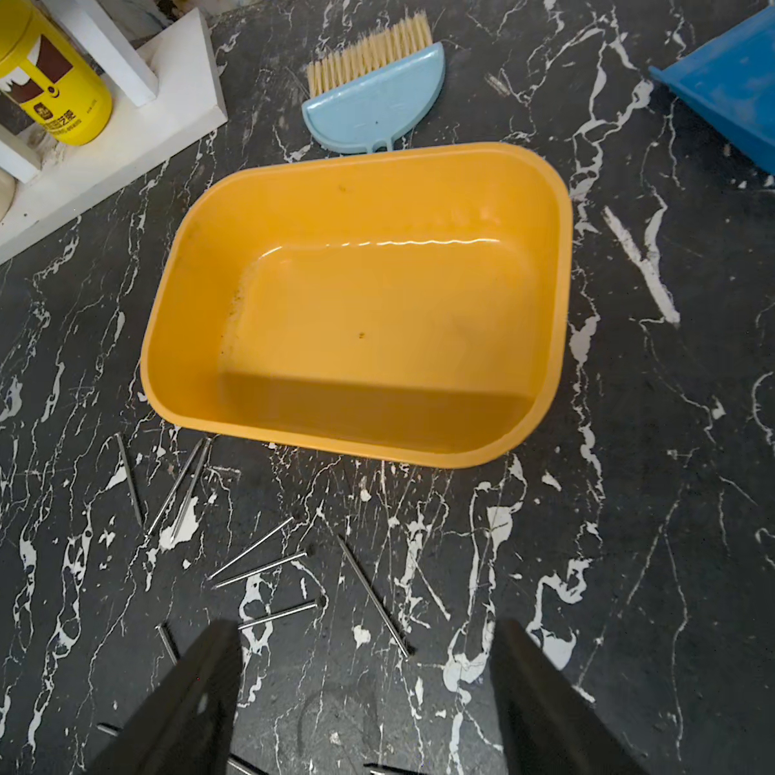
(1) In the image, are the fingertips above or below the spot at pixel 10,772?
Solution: Above.
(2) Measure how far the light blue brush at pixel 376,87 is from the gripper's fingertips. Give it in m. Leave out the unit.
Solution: 0.395
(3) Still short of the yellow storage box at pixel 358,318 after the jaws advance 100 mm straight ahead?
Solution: Yes.
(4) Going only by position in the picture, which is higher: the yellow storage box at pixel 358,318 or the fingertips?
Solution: The yellow storage box at pixel 358,318.
